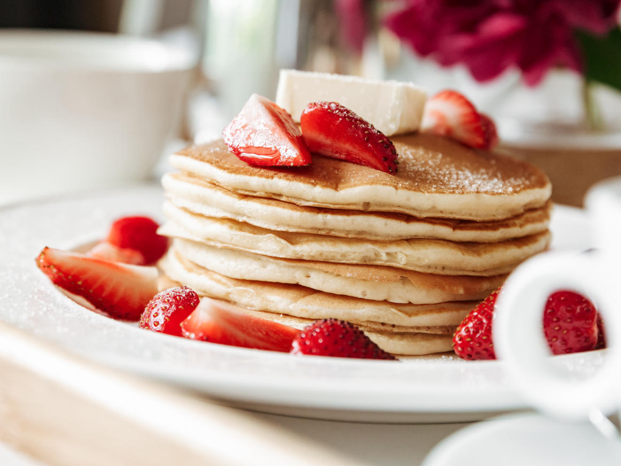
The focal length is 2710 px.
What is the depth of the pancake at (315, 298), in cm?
69.6
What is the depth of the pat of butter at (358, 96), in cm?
72.7
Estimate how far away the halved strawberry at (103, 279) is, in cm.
71.0
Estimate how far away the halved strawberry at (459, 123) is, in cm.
74.6
